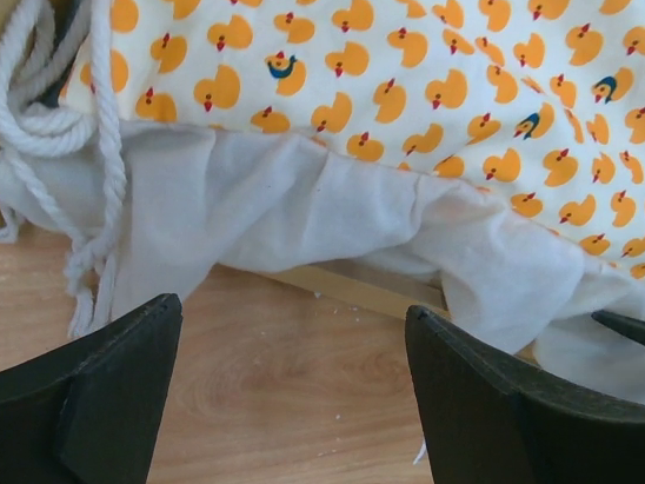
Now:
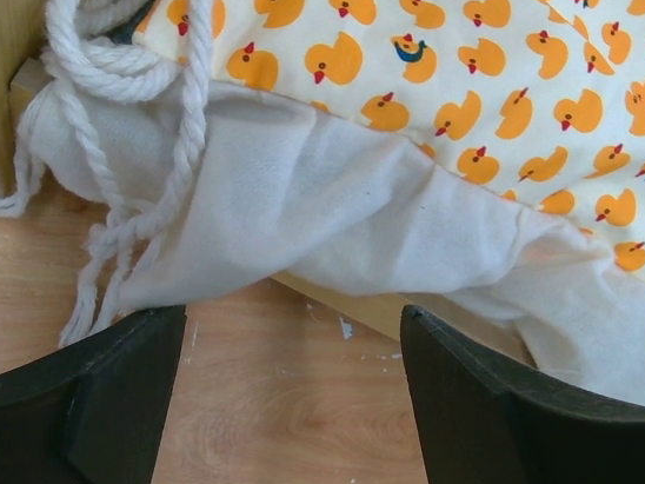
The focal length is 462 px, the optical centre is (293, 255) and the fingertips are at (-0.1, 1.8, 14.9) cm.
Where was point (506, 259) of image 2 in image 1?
[410, 221]
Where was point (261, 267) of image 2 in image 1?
[198, 264]
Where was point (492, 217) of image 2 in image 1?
[389, 187]
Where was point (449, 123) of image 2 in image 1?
[324, 121]
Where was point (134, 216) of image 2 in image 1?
[90, 241]
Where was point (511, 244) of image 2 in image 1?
[411, 208]
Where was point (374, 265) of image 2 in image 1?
[286, 244]
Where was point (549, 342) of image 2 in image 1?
[458, 290]
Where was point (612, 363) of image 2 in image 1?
[503, 302]
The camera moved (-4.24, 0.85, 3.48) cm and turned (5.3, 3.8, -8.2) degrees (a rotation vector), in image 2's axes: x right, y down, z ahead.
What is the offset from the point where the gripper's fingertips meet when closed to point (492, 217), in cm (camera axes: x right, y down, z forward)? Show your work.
Same point in image 1: (389, 187)
Lens distortion: small
Corrected for the turn = (389, 187) rotated by (-5.3, -3.8, 8.2) degrees = (362, 243)
Shift in x = 362 − 492 = -130 px
Pixels from centre = 362 − 293 = 69 px
Depth = (focal length × move right − pixels from centre × move ahead) ÷ shift = (462 × (-4.24) − 69 × 3.48) ÷ (-130) = (-1958.88 − 240.12) ÷ (-130) = -2199 ÷ (-130) = 16.9 cm
Right of the camera = (x − centre x) × depth ÷ focal length = (492 − 293) × 16.9 ÷ 462 = 7.3 cm
Down from the camera = (y − centre y) × depth ÷ focal length = (217 − 255) × 16.9 ÷ 462 = -1.4 cm
From the fingertips = (right, down, depth) − fingertips = (7.3, -1.4, 16.9) − (-0.1, 1.8, 14.9) = (7.4, -3.2, 2.0) cm
Between the fingers? no
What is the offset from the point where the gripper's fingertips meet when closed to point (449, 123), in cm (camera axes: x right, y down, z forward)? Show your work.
Same point in image 1: (324, 121)
Lens distortion: small
Corrected for the turn = (324, 121) rotated by (-5.3, -3.8, 8.2) degrees = (308, 170)
Shift in x = 308 − 449 = -141 px
Pixels from centre = 308 − 293 = 15 px
Depth = (focal length × move right − pixels from centre × move ahead) ÷ shift = (462 × (-4.24) − 15 × 3.48) ÷ (-141) = (-1958.88 − 52.2) ÷ (-141) = -2011.08 ÷ (-141) = 14.3 cm
Right of the camera = (x − centre x) × depth ÷ focal length = (449 − 293) × 14.3 ÷ 462 = 4.8 cm
Down from the camera = (y − centre y) × depth ÷ focal length = (123 − 255) × 14.3 ÷ 462 = -4.1 cm
From the fingertips = (right, down, depth) − fingertips = (4.8, -4.1, 14.3) − (-0.1, 1.8, 14.9) = (4.9, -5.9, -0.6) cm
Between the fingers? no
